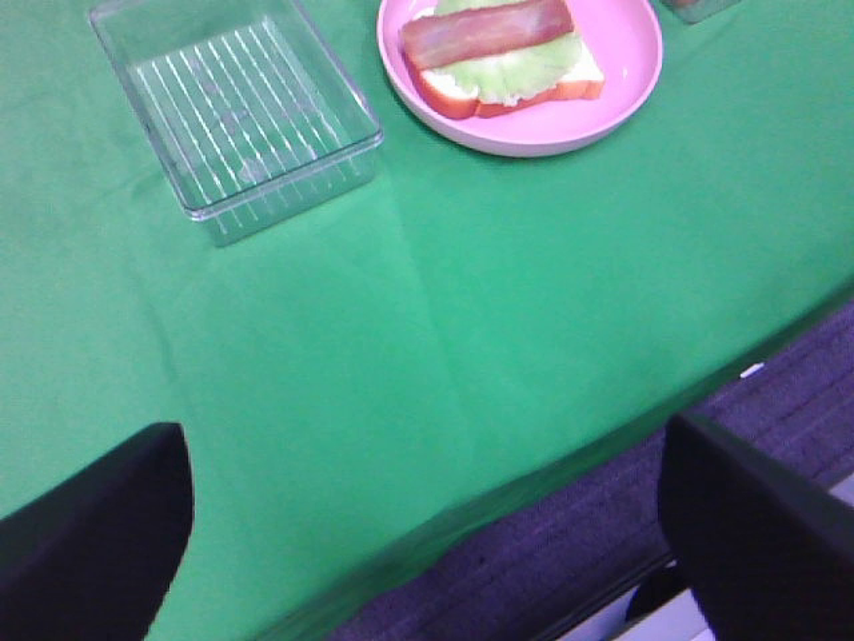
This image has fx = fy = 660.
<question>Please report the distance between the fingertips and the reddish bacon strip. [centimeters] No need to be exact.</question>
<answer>42 centimetres.</answer>
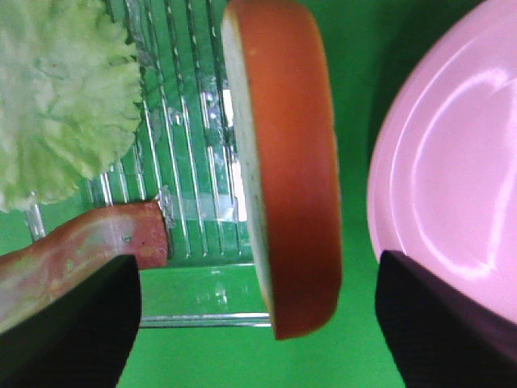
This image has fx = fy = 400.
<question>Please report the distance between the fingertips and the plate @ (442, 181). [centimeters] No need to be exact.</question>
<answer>14 centimetres.</answer>
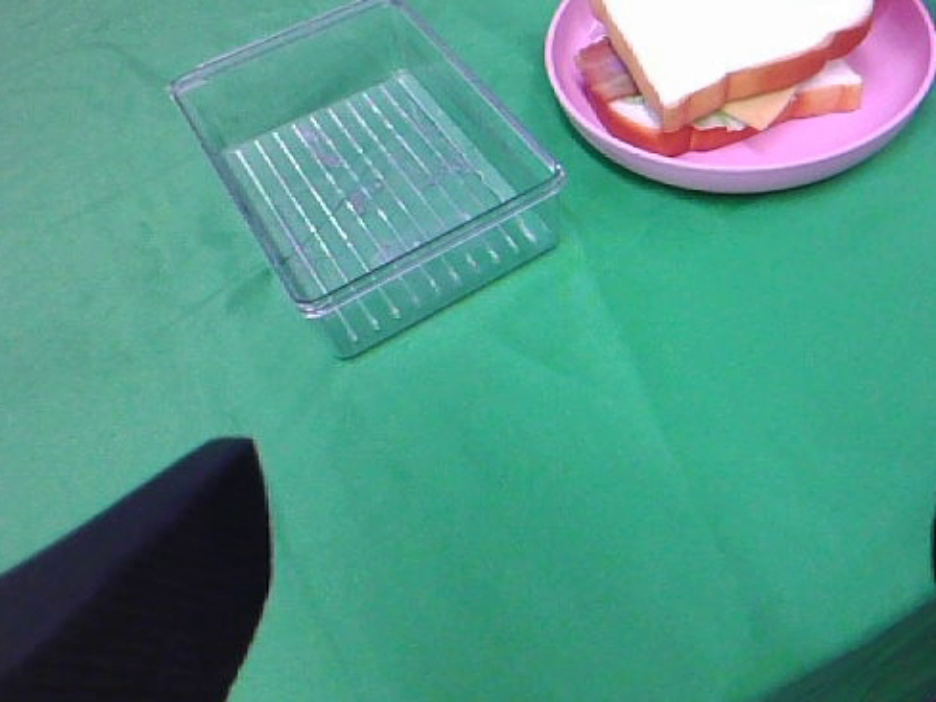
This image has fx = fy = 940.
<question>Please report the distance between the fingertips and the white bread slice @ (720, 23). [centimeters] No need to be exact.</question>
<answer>41 centimetres.</answer>
